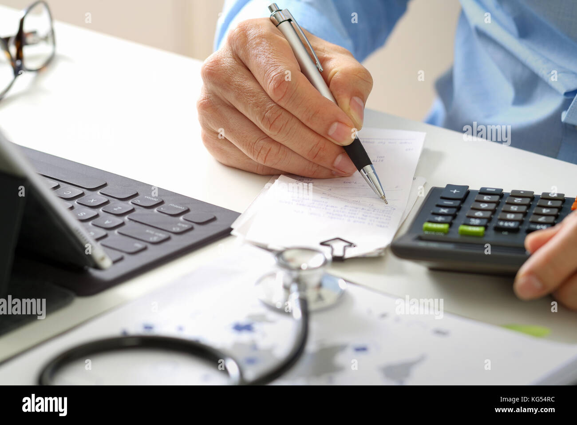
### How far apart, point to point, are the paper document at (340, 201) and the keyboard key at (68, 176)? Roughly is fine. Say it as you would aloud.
one hundred seventy-six millimetres

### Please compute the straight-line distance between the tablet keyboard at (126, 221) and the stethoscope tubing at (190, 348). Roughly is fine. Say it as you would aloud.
one hundred thirty-seven millimetres

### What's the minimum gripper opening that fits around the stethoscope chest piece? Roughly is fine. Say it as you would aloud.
forty-three millimetres

